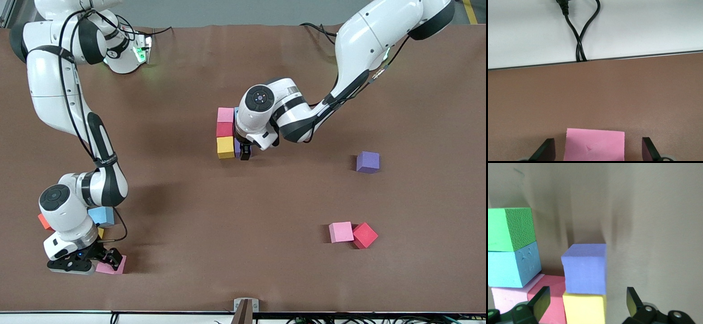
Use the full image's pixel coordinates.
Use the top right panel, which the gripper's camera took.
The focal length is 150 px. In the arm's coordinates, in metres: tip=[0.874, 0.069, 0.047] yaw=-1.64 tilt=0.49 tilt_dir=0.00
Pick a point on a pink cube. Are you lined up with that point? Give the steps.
Pink cube: pixel (593, 154)
Where the gripper would land: (598, 140)
Gap right in the picture ≈ -0.004 m
Gap up in the picture ≈ -0.014 m
Picture right, in the arm's axes = (cos(yaw), sin(yaw)) = (cos(-1.64), sin(-1.64)) = (-0.069, -0.998)
Picture up, in the arm's axes = (-sin(yaw), cos(yaw)) = (0.998, -0.069)
Move = gap right × picture right + gap up × picture up = -0.004 × (-0.069, -0.998) + (-0.014) × (0.998, -0.069) = (-0.014, 0.005) m
Target = tip + move = (0.874, 0.069) + (-0.014, 0.005) = (0.860, 0.074) m
Length of the move = √((-0.014)² + 0.005²) = 0.015 m
Lined up (within 0.02 m)? 0.015 < 0.02, so yes
